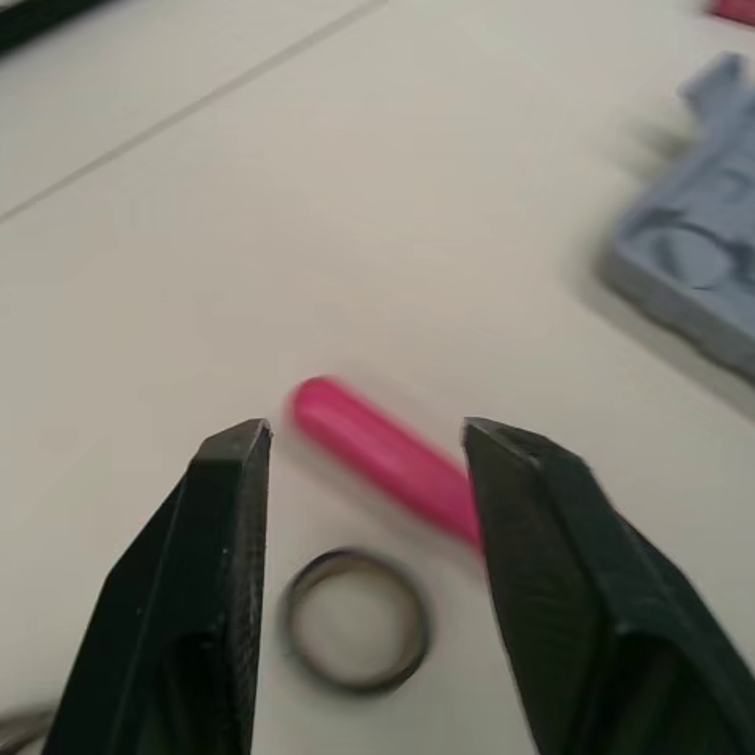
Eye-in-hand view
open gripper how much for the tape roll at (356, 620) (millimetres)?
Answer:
approx. 41mm
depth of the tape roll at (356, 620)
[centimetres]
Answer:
approx. 18.1cm
